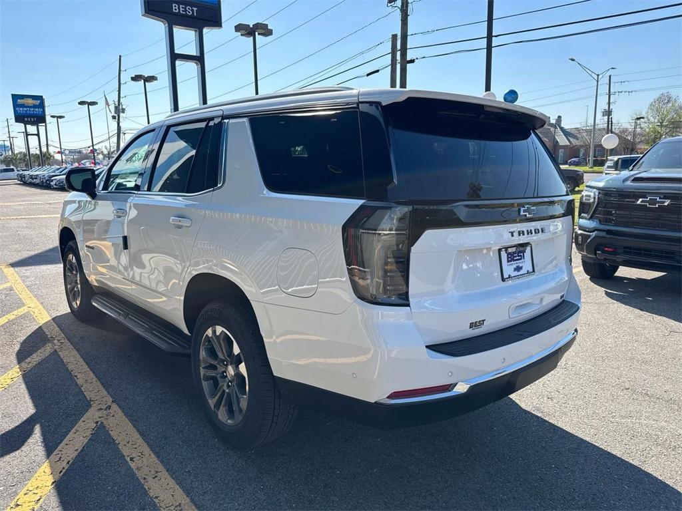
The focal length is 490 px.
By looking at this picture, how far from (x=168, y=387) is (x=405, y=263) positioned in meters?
2.38

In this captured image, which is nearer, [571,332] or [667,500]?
[667,500]

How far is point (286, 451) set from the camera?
9.21ft

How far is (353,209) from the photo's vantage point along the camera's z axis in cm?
210

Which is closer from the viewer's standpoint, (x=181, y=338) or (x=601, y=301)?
(x=181, y=338)

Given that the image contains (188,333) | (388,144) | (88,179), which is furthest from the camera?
(88,179)

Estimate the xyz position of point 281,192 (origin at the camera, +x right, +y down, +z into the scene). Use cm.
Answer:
(-30, -32, 246)

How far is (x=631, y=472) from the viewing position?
263 centimetres

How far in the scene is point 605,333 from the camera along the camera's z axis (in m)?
4.69

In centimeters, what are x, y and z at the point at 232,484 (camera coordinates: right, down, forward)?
(-56, 118, 251)

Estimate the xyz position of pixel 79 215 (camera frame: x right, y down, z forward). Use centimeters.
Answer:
(-253, -38, 473)

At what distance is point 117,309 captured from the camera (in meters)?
4.08

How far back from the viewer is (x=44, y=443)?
2.87 m

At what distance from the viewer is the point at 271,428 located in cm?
256

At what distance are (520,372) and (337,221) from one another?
4.02ft

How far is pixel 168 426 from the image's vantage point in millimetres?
3074

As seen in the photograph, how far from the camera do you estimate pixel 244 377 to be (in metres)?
2.72

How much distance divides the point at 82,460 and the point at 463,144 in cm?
267

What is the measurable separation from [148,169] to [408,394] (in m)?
2.71

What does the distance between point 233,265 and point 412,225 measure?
1045 millimetres

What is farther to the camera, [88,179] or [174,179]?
[88,179]

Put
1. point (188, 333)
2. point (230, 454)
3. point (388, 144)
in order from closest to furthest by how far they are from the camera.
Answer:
point (388, 144), point (230, 454), point (188, 333)

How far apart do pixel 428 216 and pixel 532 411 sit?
1.91 meters
